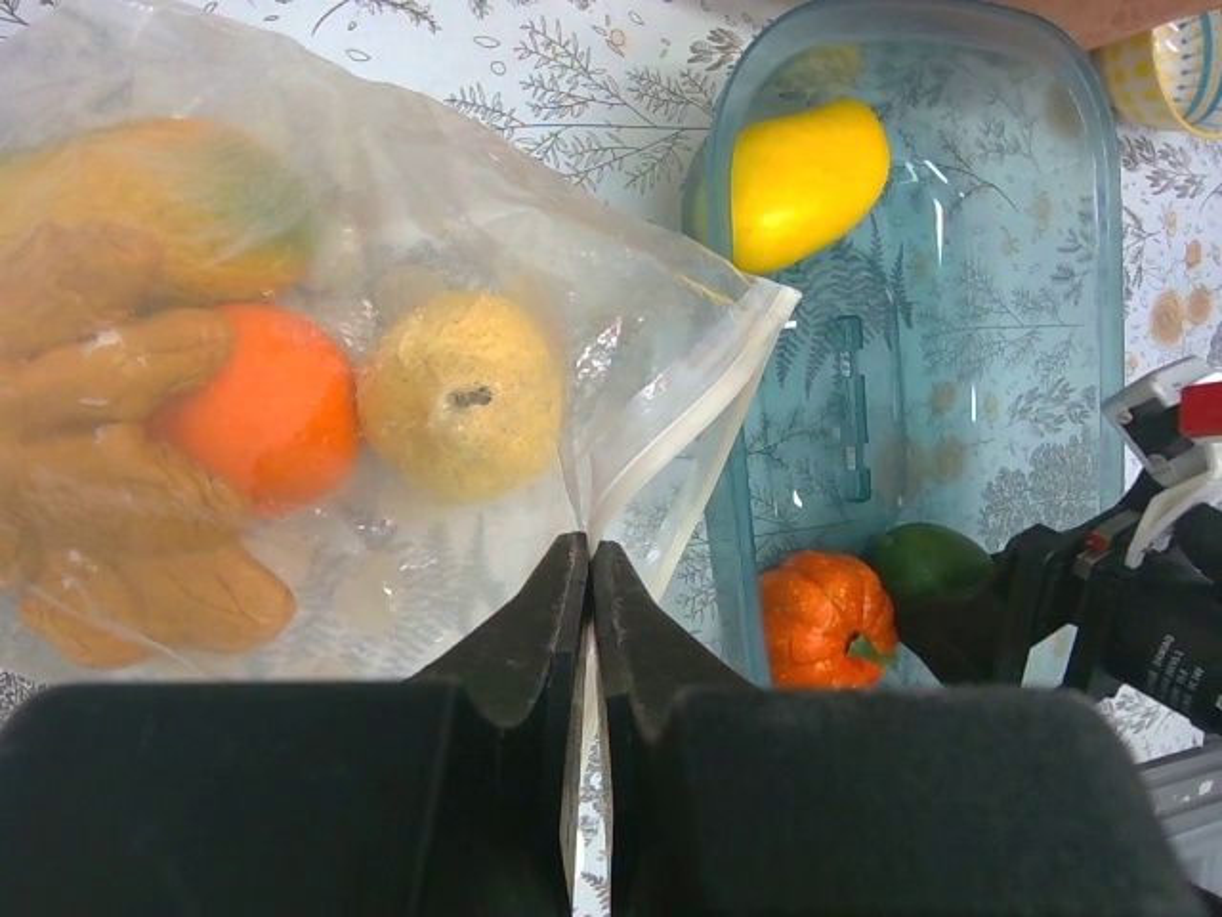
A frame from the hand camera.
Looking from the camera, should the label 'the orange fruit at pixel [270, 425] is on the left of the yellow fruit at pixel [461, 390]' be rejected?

No

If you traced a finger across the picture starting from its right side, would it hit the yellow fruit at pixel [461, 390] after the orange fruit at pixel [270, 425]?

No

